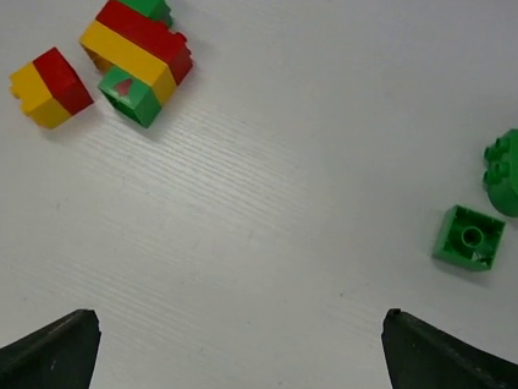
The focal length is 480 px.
If the photo is cropped starting at the upper edge, would the green brick at <128, 96> be removed before the green lego at <470, 234>?
(A) no (B) yes
(B)
For someone facing the camera, would it be right to tell them the green lego at <470, 234> is on their left compared to the green brick at <128, 96>?
(A) no (B) yes
(B)
Of the two sideways gaps around the green brick at <128, 96>, is the gap to the left border the smaller one?
(A) yes (B) no
(A)
